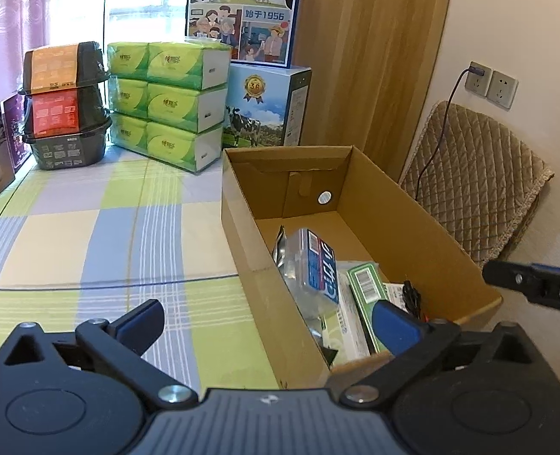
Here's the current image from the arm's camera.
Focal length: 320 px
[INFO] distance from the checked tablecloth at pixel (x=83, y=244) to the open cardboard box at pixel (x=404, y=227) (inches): 18.6
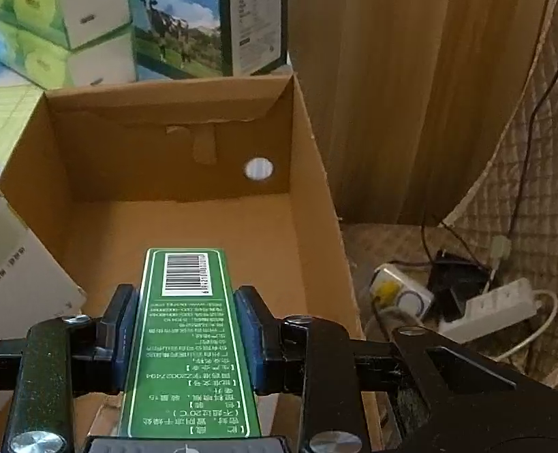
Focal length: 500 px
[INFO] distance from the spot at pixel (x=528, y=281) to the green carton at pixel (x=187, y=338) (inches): 28.2
